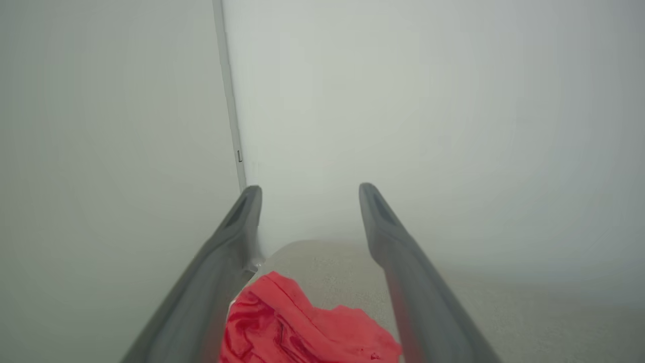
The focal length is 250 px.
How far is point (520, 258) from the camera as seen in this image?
1.752ft

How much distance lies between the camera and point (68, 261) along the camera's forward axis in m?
0.414

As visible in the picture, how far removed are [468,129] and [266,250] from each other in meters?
0.708

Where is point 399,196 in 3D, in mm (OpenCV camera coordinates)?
(191, 54, 595)

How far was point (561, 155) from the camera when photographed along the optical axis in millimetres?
444

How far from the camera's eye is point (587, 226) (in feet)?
1.516

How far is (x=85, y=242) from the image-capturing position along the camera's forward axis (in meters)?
0.431

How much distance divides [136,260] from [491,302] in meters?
0.662

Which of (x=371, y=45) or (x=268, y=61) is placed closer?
(x=371, y=45)

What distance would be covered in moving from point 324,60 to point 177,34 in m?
0.325

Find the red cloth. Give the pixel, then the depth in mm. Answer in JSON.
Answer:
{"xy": [303, 328], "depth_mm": 254}

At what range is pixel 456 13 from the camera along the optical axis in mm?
436

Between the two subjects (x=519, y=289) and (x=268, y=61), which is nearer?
(x=519, y=289)

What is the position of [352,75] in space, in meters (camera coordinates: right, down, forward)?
(0.069, -0.217, 0.541)

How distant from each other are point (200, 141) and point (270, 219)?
0.322m

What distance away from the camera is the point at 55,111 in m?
0.381

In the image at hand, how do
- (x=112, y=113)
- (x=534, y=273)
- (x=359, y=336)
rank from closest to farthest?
1. (x=359, y=336)
2. (x=112, y=113)
3. (x=534, y=273)

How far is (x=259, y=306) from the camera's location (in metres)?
0.277
